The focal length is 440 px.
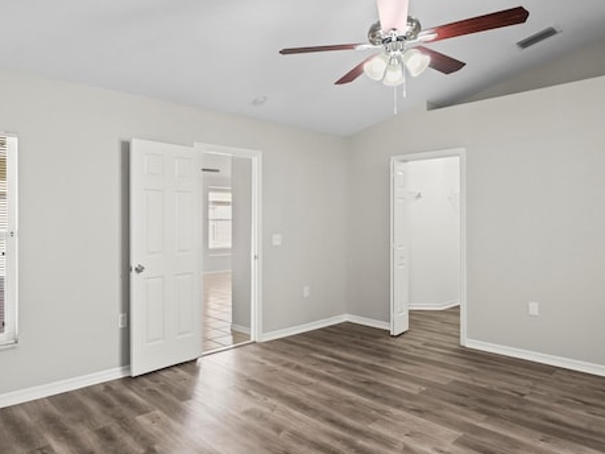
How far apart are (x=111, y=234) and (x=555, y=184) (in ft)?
13.8

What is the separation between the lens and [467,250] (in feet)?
16.7

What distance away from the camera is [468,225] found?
509 centimetres

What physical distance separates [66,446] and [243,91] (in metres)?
3.25

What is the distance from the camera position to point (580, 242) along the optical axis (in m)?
4.40

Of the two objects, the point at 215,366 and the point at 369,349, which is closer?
the point at 215,366

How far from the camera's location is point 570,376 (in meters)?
4.22

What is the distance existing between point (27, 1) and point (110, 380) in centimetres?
295

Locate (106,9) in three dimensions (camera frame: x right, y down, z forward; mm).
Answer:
(-1250, -1380, 2669)

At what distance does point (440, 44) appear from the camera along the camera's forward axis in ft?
13.3

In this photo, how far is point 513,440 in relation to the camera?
2.96m

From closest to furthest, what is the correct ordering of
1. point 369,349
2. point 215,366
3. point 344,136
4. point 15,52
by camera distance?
point 15,52 → point 215,366 → point 369,349 → point 344,136

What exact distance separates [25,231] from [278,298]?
9.64 feet

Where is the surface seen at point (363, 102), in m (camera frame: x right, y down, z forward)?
(0.67, -1.41, 5.07)

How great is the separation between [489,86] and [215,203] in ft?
22.2

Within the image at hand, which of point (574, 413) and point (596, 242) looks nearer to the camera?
point (574, 413)

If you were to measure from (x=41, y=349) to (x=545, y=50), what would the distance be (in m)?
5.43

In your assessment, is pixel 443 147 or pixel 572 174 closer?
pixel 572 174

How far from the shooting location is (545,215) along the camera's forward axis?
4.59 metres

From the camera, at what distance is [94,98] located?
11.8 feet

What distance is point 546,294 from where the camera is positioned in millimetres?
4603

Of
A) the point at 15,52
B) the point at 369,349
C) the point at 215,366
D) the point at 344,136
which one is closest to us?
the point at 15,52

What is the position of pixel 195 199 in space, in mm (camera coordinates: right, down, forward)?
(-1068, -269, 4280)
